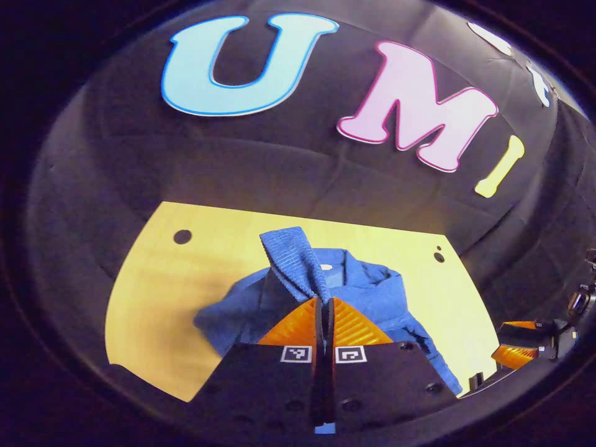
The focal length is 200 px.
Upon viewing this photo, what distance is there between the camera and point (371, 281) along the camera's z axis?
17.67 inches

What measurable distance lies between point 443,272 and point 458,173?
0.37 m

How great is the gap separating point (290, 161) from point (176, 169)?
0.28 m

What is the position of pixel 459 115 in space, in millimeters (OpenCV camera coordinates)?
(356, -293, 276)

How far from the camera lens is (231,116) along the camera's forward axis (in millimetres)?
323

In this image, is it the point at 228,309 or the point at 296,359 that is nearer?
the point at 296,359

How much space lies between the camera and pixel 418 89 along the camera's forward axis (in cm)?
25.2

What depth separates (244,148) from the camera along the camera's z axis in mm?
385

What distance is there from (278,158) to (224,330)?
40.7 centimetres

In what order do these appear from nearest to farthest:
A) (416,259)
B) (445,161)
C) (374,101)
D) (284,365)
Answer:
(284,365)
(374,101)
(445,161)
(416,259)

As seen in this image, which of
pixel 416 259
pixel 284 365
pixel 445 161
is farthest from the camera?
pixel 416 259

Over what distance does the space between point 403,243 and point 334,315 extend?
58.7cm

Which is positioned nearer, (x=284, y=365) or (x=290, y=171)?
(x=284, y=365)

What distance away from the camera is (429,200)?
516 mm

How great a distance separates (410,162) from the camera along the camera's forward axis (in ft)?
1.37

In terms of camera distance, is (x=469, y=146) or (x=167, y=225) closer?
(x=469, y=146)

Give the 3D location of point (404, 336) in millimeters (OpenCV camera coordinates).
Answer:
(221, 278, 317)

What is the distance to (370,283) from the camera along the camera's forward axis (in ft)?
1.46

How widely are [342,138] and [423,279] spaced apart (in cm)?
49.4

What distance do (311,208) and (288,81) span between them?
0.38 metres

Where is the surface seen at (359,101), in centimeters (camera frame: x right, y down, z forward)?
(10.8, -27.0, 30.3)

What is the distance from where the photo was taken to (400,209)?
56.0cm

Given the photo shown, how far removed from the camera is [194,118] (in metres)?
0.31
